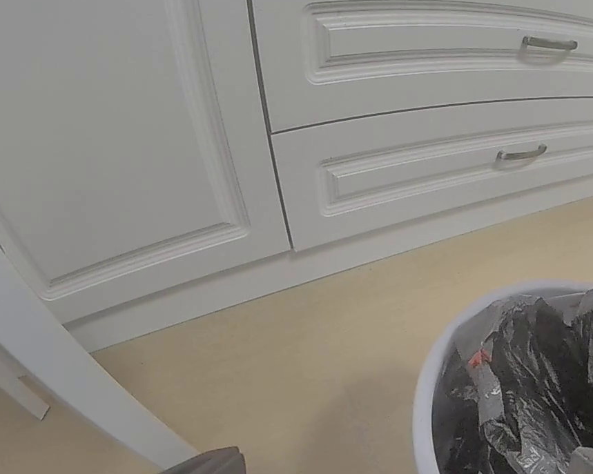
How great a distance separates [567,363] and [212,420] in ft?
1.40

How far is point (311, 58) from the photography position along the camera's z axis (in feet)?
1.23

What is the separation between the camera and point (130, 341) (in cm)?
56.1

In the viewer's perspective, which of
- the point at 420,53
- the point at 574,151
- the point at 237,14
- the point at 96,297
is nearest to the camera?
the point at 237,14

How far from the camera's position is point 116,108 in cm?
36.2

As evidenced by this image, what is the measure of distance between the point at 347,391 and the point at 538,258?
0.42 m

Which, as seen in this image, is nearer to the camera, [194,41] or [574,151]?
[194,41]

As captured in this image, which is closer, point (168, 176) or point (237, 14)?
point (237, 14)

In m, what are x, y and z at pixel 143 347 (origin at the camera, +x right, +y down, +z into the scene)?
(-0.247, 0.164, 0.550)

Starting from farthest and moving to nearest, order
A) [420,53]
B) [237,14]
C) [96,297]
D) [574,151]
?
[574,151]
[96,297]
[420,53]
[237,14]

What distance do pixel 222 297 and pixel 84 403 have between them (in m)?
0.40

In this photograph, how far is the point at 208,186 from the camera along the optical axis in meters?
0.44

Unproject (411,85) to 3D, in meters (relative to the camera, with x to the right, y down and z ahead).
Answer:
(0.133, -0.191, 0.414)

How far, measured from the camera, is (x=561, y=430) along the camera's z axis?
0.13 m

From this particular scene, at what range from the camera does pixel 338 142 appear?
0.44 metres

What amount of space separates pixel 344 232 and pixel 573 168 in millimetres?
490

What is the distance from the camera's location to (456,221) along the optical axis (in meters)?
0.59

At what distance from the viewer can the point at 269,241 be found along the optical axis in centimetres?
51.1

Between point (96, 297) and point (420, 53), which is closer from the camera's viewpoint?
point (420, 53)

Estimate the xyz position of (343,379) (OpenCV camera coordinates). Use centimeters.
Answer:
(5.6, 18.7, 44.7)

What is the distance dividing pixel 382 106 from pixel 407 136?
0.06 m

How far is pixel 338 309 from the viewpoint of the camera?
0.54 meters

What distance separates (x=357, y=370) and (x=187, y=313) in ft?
0.92
